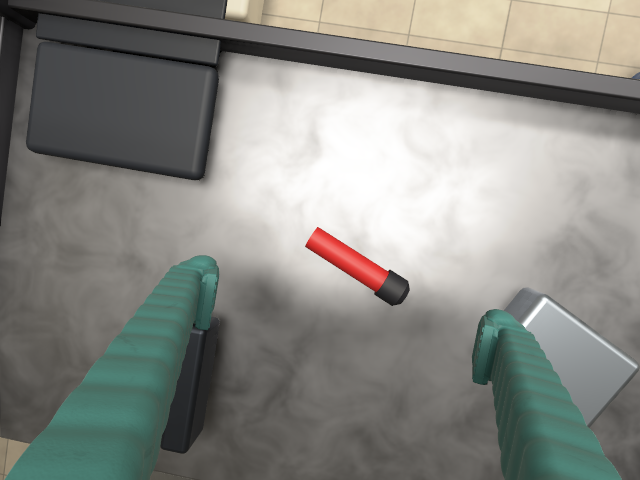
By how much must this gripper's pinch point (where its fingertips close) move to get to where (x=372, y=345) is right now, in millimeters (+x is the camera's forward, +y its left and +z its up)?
(152, -41, -64)

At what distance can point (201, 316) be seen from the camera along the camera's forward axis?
0.26 m

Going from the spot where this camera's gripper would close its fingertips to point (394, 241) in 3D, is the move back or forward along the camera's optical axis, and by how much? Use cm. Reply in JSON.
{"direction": "forward", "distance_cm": 14.3}

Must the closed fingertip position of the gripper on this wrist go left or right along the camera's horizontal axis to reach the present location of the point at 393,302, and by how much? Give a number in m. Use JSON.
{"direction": "right", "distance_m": 0.059}

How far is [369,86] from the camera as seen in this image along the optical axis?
1.421 ft

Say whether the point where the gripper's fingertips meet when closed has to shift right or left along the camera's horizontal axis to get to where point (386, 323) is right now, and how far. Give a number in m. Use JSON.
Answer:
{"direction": "right", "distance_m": 0.057}

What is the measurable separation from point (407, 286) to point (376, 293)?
0.108ft

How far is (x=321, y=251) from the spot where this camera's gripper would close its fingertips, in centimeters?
13.3

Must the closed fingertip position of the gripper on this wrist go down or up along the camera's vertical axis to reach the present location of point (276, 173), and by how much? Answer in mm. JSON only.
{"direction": "up", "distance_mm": 128}

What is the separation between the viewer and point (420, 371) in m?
0.45

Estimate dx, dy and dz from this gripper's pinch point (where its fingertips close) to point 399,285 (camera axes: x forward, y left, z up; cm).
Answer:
(11.6, -6.4, 0.7)

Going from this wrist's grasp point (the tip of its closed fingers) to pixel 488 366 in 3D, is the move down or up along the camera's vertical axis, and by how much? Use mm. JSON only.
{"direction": "down", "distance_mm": 25}

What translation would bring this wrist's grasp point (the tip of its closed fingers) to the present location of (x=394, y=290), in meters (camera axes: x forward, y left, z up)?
(0.114, -0.059, 0.002)

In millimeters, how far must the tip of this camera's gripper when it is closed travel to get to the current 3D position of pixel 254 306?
185

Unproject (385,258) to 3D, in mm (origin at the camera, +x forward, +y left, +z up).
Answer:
(443, -72, -20)

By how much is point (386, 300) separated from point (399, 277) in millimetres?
28

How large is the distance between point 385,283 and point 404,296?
0.080 feet

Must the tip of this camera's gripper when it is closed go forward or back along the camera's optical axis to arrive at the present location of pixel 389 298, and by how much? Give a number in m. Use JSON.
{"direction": "forward", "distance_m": 0.118}

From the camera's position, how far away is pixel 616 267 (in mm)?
425

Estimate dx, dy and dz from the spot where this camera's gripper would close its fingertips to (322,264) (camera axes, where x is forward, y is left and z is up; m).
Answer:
(0.151, 0.015, 0.027)
